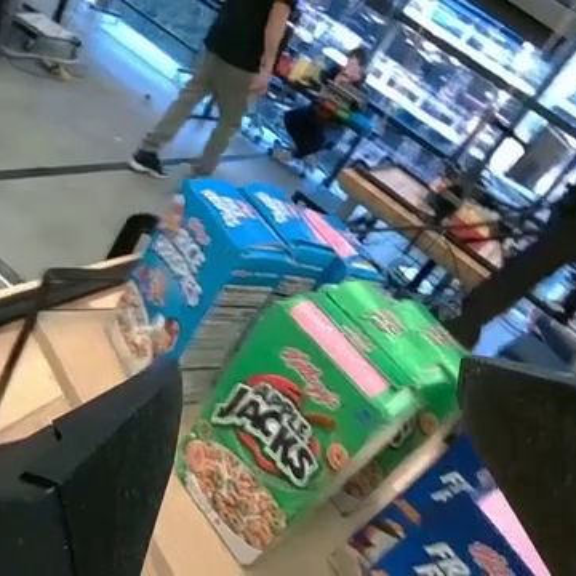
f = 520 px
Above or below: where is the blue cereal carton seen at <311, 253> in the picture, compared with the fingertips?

above

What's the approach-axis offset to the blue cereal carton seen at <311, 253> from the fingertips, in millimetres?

approximately 205 mm

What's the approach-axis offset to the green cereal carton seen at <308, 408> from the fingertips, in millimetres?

approximately 113 mm

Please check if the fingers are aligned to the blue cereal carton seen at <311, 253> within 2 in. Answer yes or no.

yes

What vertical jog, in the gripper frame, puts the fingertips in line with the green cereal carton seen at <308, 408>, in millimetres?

78 mm down

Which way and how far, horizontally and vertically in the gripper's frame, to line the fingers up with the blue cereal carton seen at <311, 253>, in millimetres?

12 mm right / 29 mm down

